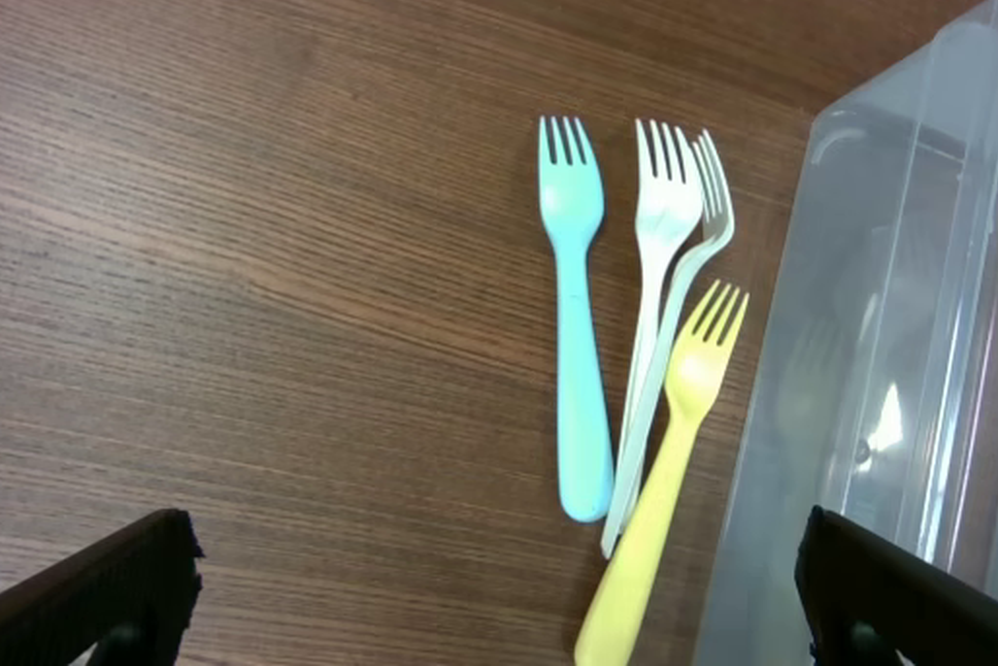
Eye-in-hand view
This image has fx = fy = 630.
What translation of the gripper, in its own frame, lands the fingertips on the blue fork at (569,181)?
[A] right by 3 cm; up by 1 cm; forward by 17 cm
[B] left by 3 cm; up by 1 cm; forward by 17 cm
[A]
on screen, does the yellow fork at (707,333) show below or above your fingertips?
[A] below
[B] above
[B]
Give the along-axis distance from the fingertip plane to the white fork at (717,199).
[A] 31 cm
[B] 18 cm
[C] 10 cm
[B]
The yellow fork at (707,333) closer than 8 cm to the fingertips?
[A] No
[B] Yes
[A]
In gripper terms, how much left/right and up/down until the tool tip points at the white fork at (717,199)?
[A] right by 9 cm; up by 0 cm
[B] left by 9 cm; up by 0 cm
[A]
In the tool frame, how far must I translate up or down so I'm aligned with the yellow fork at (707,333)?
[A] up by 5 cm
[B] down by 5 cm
[B]
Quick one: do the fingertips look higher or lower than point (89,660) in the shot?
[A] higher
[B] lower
[A]
